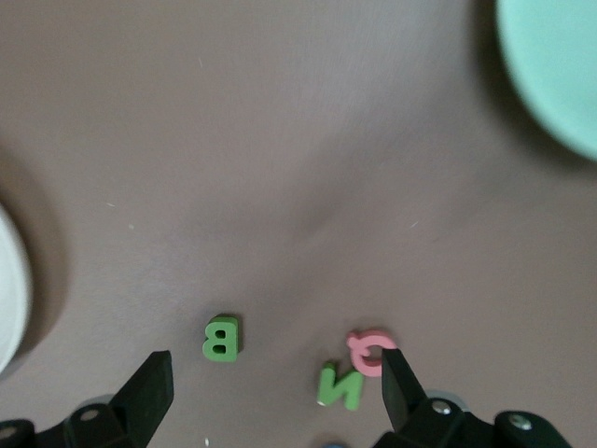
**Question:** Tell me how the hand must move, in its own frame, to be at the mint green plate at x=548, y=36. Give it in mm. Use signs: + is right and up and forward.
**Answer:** [+159, +166, +68]

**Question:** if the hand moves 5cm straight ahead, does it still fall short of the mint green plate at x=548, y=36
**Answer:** yes

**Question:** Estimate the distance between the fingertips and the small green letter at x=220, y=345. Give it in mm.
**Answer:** 117

